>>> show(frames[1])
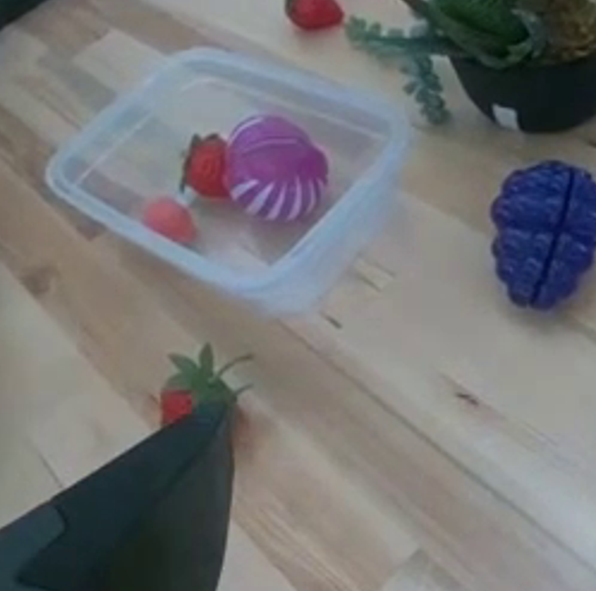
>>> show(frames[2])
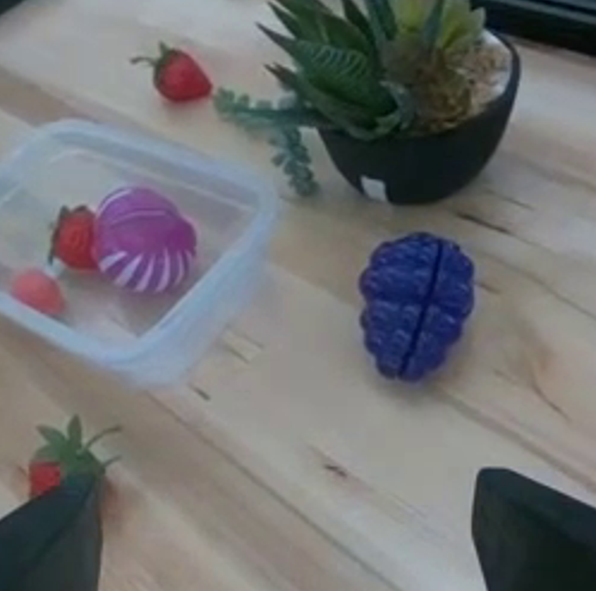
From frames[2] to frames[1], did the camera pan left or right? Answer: Left.
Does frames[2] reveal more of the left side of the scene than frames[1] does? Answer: No.
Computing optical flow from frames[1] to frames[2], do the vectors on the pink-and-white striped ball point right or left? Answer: Left.
